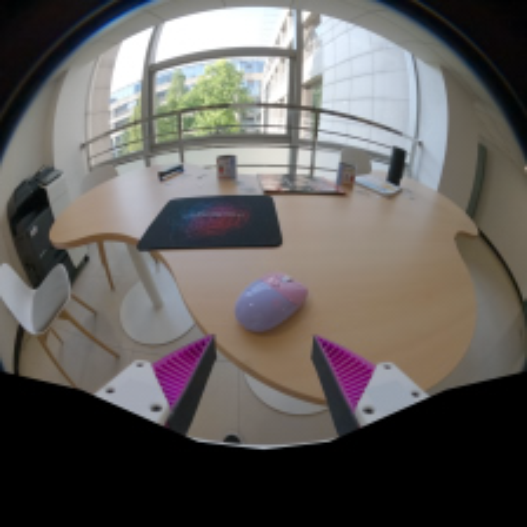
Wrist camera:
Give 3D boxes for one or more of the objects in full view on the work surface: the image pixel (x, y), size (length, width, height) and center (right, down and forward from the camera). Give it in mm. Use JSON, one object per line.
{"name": "purple computer mouse", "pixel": [271, 299], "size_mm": [84, 57, 37], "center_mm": [9, 51, 250]}

